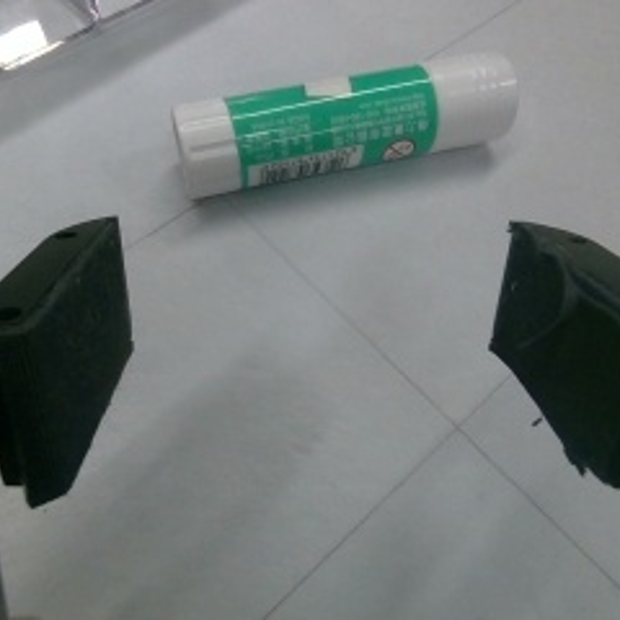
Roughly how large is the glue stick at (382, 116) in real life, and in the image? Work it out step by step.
Actual size ≈ 9.6 cm
Edges: (179, 153), (514, 93)
Apparent size = sqrt((514 - 179)^2 + (153 - 93)^2) = 340 px
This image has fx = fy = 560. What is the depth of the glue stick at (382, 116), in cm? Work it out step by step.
Depth = focal length * actual size / apparent size = 560 * 9.6 / 340 = 15.8 cm
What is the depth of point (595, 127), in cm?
18.2
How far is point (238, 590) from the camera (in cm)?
11.5
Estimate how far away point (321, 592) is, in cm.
11.6
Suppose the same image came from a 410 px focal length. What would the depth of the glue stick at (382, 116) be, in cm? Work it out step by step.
Depth = focal length * actual size / apparent size = 410 * 9.6 / 340 = 11.6 cm
